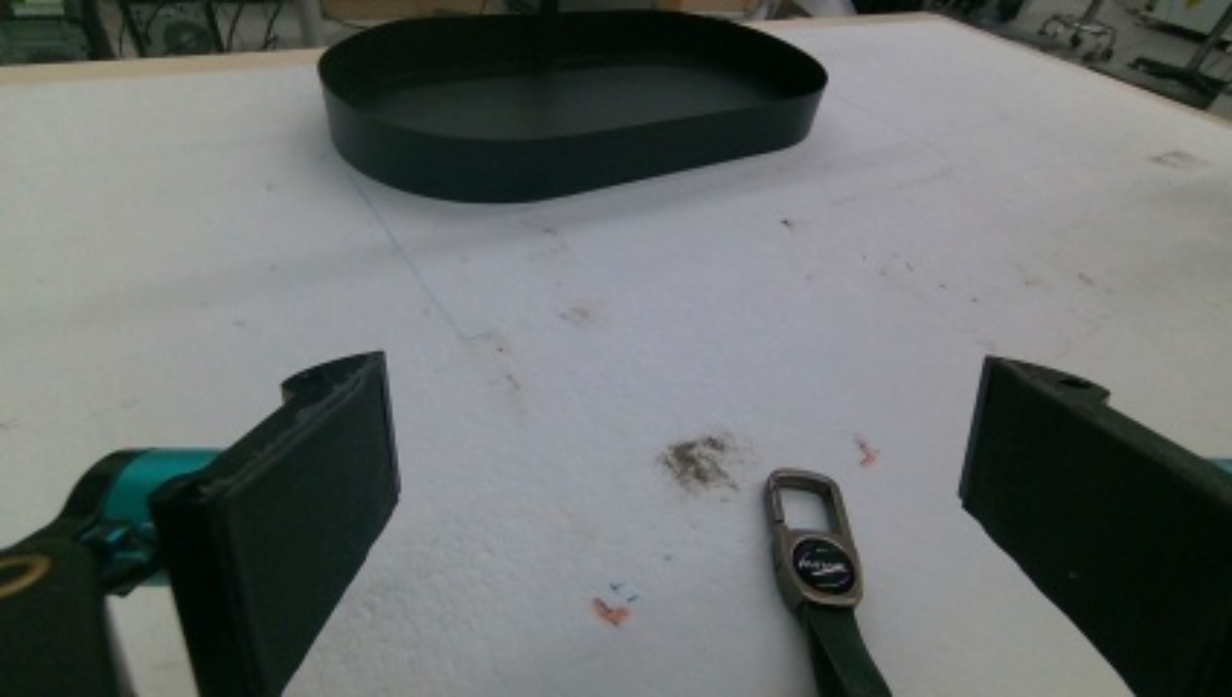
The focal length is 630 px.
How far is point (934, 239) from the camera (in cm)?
31.0
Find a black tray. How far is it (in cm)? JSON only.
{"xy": [507, 108], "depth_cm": 35.3}
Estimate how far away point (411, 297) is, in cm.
22.8
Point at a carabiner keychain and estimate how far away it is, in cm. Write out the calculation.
Pixel: (817, 579)
Edges: (783, 595), (859, 576)
Span in the image = √((859 - 783)² + (595 - 576)²) = 78 px
Actual span ≈ 2.0 cm
Depth = focal length × actual span / span in the image = 630 × 2.0 / 78 = 16.2 cm
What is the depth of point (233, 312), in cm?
21.1
